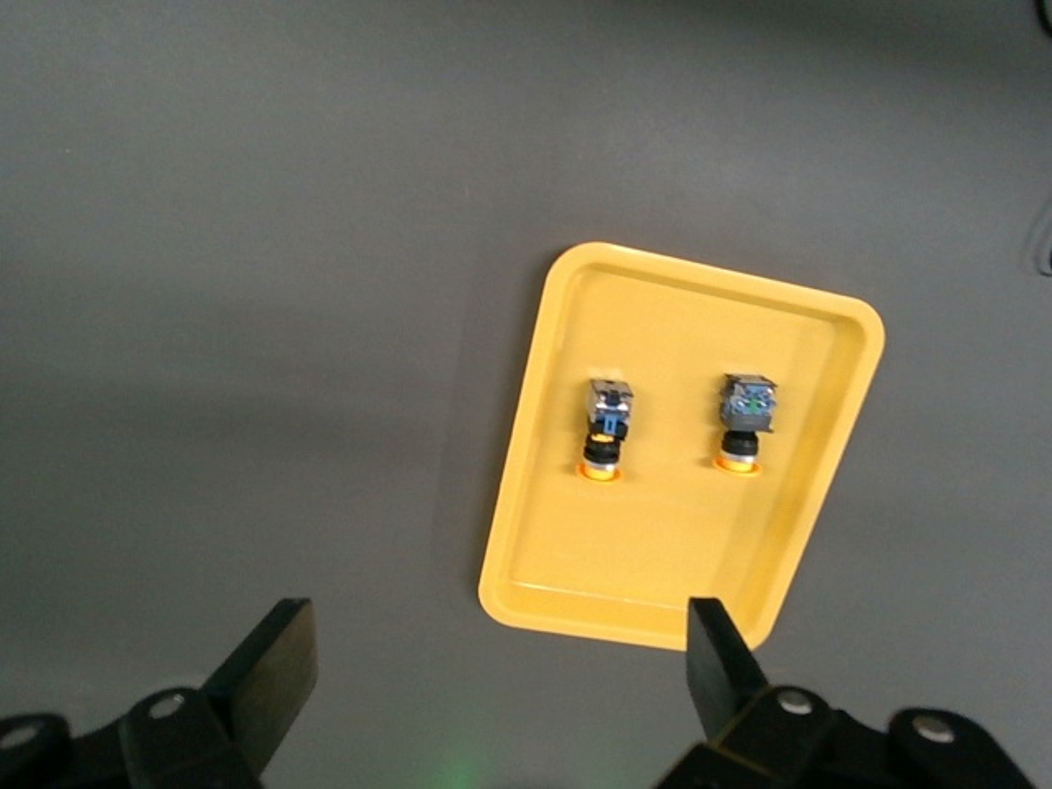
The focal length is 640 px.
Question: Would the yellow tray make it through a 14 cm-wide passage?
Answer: No.

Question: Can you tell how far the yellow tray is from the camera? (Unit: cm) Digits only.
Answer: 56.9

